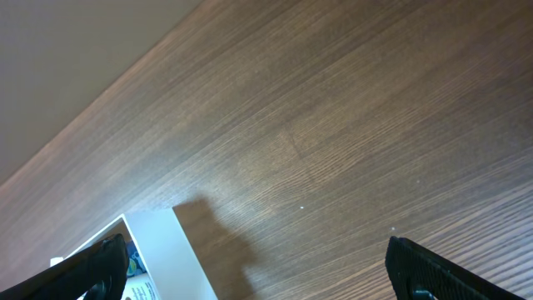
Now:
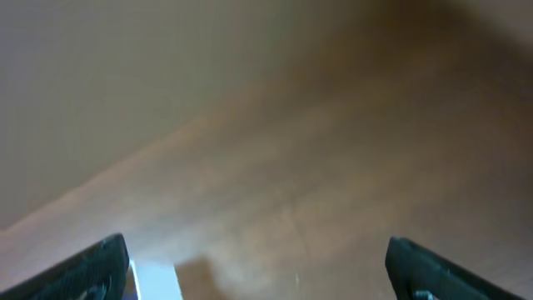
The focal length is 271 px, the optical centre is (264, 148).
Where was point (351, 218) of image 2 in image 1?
[357, 136]
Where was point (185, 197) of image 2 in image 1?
[169, 134]
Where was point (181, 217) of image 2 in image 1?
[170, 155]
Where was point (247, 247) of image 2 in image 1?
[245, 179]
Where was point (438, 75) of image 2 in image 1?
out of view
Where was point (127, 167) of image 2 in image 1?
[100, 107]
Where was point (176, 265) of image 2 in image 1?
[174, 207]
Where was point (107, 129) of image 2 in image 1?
[57, 67]
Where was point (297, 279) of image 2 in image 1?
[302, 206]
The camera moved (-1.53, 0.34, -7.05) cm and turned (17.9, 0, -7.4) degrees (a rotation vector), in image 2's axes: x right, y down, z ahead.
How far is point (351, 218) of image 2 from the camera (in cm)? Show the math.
Match in image 1: (357, 136)
Lens distortion: small
With the camera's turn undone = (357, 136) rotated by (-17.9, 0, 7.4) degrees = (356, 235)
Disparity in y = 235 − 218 = 17 px
Pixels from centre = 235 − 148 = 87 px
Depth = (focal length × move down − pixels from centre × move ahead) / disparity = (271 × 0.34 − 87 × (-7.05)) / 17 = (92.14 − (-613.35)) / 17 = 705.49 / 17 = 41.5 cm
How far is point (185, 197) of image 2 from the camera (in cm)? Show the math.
Match in image 1: (169, 134)
Lens distortion: small
With the camera's turn undone = (169, 134) rotated by (-17.9, 0, 7.4) degrees = (164, 207)
Disparity in x = 164 − 185 = -21 px
Pixels from centre = 164 − 264 = -100 px
Depth = (focal length × move right − pixels from centre × move ahead) / disparity = (271 × (-1.53) − (-100) × (-7.05)) / (-21) = (-414.63 − 705) / (-21) = -1119.63 / (-21) = 53.3 cm
